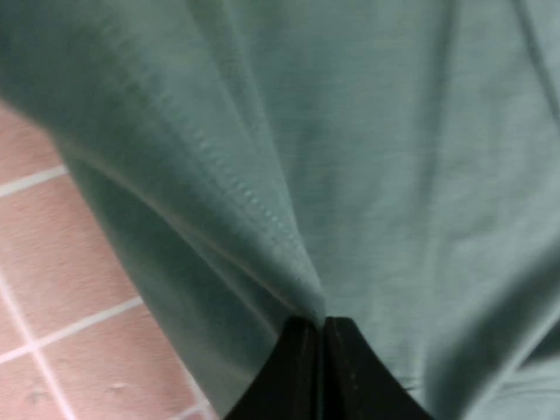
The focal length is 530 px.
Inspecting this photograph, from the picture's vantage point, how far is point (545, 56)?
0.20 meters

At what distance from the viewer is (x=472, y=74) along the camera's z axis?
19.1 centimetres

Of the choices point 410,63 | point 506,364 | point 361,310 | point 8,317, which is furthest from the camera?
point 506,364

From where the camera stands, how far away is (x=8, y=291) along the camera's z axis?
0.519ft

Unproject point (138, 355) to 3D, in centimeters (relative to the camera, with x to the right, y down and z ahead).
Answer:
(-4.7, 4.8, 17.6)

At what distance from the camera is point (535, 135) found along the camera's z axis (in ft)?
0.68

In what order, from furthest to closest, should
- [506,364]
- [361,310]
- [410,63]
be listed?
[506,364], [361,310], [410,63]

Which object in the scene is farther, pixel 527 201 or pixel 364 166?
pixel 527 201

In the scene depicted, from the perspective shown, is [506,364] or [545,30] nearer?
[545,30]

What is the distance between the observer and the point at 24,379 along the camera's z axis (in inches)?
6.59

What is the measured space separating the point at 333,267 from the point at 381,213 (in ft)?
0.09

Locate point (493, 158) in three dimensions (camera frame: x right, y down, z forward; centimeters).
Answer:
(8.4, -2.0, 20.5)

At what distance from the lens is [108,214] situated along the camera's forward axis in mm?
160

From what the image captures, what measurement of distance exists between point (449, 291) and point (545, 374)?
6.7 cm

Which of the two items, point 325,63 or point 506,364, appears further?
point 506,364

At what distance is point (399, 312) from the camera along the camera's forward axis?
0.678 feet

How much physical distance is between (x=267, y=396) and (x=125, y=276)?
0.325ft

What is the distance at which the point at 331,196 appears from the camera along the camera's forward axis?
0.19m

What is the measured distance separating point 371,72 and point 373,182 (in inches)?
1.52

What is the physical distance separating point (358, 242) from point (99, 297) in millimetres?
90

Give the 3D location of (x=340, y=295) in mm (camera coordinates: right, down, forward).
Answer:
(23, 32, 197)

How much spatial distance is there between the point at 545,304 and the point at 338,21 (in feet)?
0.49

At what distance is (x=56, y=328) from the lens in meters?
0.17
